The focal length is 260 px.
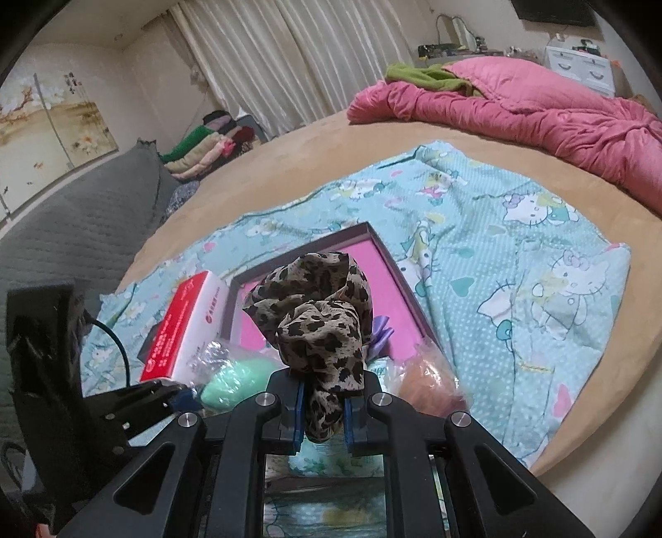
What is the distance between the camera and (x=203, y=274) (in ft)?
1.110

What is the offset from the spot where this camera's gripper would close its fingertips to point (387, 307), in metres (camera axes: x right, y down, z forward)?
(0.065, -0.010, 0.146)

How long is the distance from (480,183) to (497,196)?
0.159 ft

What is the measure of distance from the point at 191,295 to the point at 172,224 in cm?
95.4

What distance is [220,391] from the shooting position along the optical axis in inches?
5.77

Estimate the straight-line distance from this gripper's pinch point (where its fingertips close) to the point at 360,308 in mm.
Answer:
35

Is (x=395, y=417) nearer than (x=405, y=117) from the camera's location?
Yes

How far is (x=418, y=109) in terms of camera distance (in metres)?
0.679

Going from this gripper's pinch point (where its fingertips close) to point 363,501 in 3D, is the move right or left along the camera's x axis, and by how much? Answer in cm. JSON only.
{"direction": "right", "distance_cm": 2.8}

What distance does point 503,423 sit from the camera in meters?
0.143

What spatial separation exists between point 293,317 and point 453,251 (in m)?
0.259

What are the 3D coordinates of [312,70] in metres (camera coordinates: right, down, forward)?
(-0.151, -2.253, 2.011)

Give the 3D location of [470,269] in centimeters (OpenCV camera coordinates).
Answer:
(16.3, -1.6, 25.7)

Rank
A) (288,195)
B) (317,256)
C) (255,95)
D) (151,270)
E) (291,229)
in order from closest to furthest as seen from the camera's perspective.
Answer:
(317,256) < (291,229) < (288,195) < (151,270) < (255,95)

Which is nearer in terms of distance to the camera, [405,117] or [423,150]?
[423,150]

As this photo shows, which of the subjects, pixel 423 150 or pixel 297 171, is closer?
pixel 423 150

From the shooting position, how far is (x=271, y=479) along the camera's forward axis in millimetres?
157

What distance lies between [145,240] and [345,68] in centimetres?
258.9

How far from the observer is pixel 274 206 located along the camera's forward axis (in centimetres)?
61.9

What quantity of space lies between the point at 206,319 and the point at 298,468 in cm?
21.3

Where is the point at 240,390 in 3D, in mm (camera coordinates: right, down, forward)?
(-56, 69, 148)

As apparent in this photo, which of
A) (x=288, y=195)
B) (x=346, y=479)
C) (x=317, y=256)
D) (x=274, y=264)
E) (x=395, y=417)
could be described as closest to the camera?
(x=395, y=417)

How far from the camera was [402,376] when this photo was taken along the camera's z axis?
0.179 meters

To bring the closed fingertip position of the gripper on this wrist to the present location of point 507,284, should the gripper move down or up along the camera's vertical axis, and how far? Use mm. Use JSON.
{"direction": "up", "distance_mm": 35}

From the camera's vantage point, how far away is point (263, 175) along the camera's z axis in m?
0.899

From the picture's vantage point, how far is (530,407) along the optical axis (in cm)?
13.5

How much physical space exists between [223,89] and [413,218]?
2.788 meters
